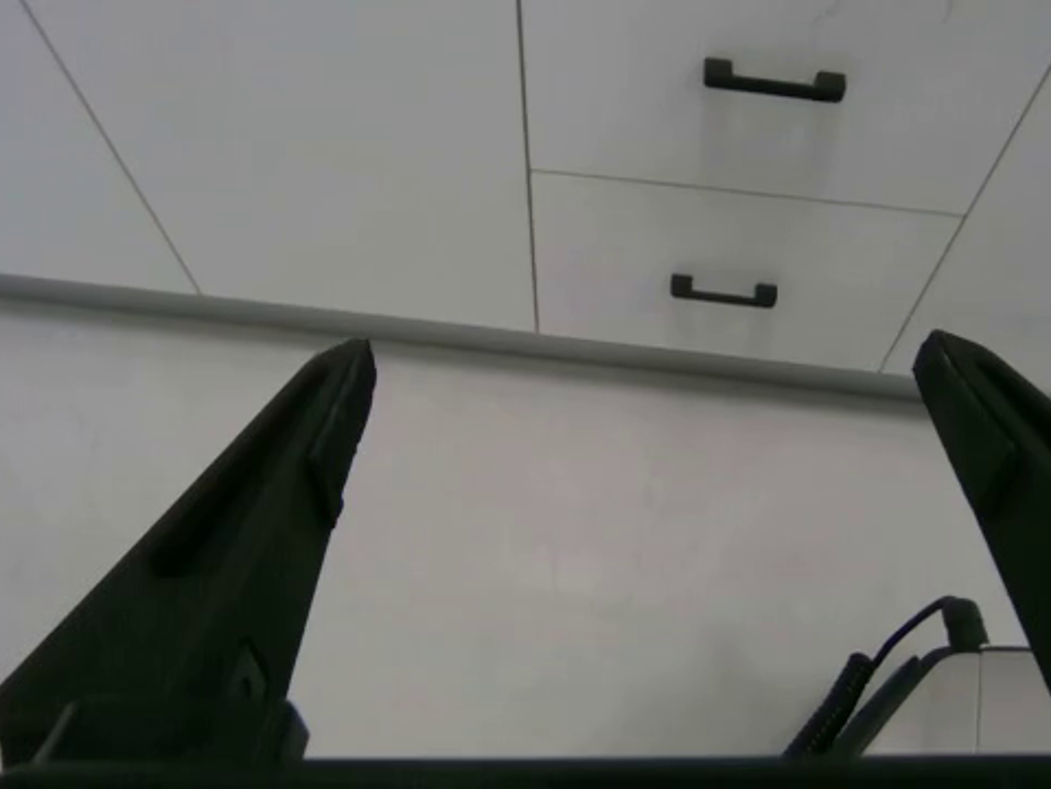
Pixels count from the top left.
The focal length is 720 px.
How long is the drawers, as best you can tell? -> 34.7 cm
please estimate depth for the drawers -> 62.7 cm
